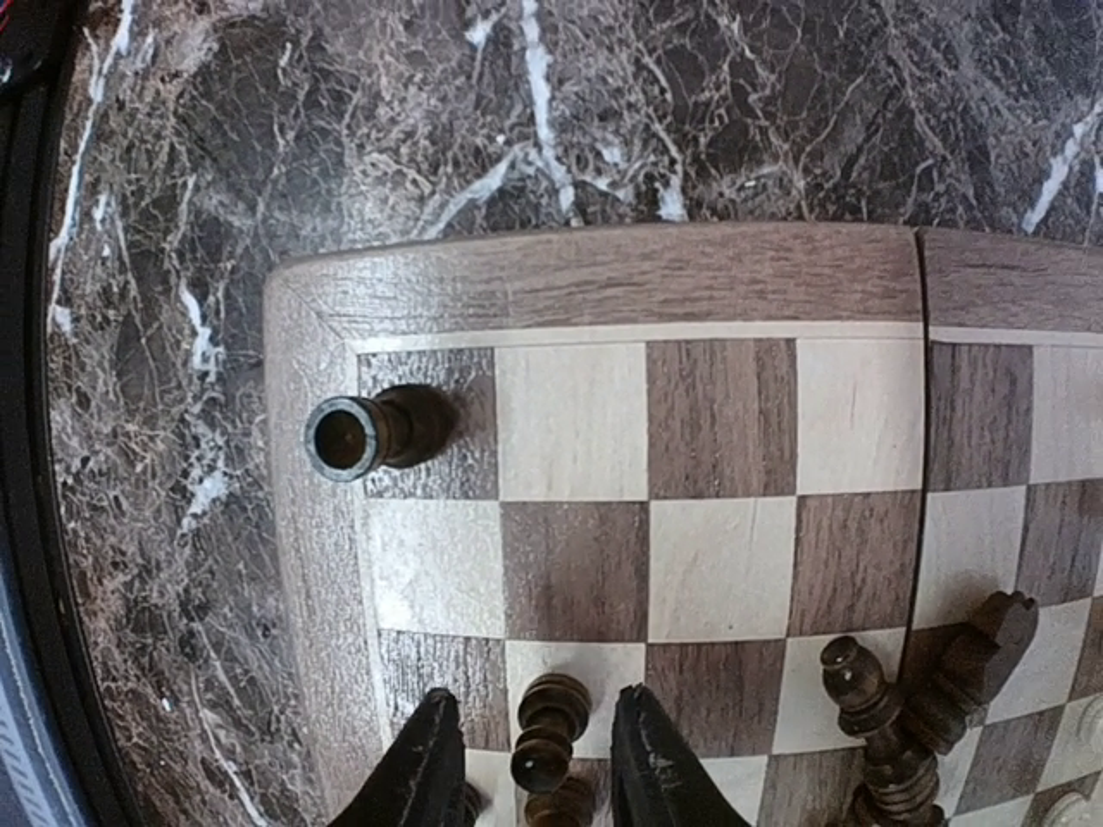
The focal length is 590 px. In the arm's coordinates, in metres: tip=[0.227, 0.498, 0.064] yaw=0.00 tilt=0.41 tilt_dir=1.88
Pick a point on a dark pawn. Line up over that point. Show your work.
Dark pawn: pixel (554, 714)
Where the gripper would land: (553, 654)
Gap right in the picture ≈ 0.001 m
Gap up in the picture ≈ -0.009 m
Picture right, in the arm's axes = (cos(yaw), sin(yaw)) = (cos(0.00), sin(0.00)) = (1.000, 0.000)
Picture up, in the arm's axes = (-sin(yaw), cos(yaw)) = (0.000, 1.000)
Move = gap right × picture right + gap up × picture up = 0.001 × (1.000, 0.000) + (-0.009) × (0.000, 1.000) = (0.001, -0.009) m
Goal = tip + move = (0.227, 0.498) + (0.001, -0.009) = (0.228, 0.489) m
Length of the move = √(0.001² + (-0.009)²) = 0.009 m
Already lined up (within 0.02 m)? 0.009 < 0.02, so yes
